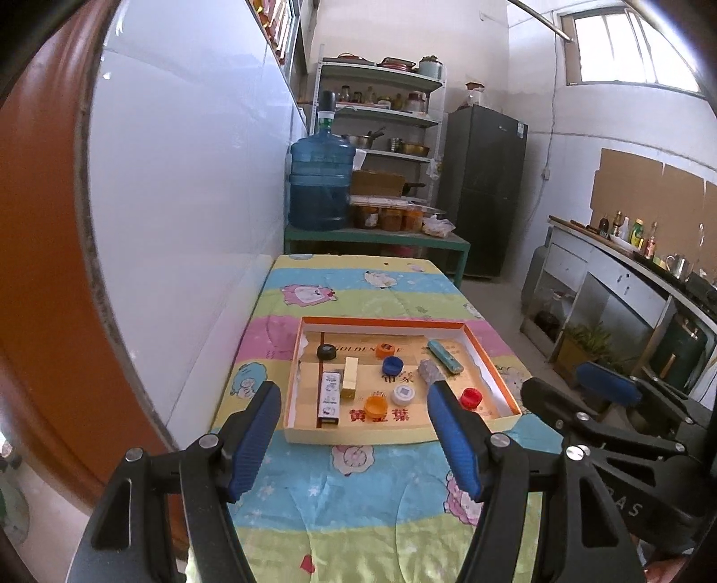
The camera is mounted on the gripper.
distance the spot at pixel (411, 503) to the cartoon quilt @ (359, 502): 5.4cm
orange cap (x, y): (375, 405)
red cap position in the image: (471, 397)
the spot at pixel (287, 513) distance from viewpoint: 20.9cm
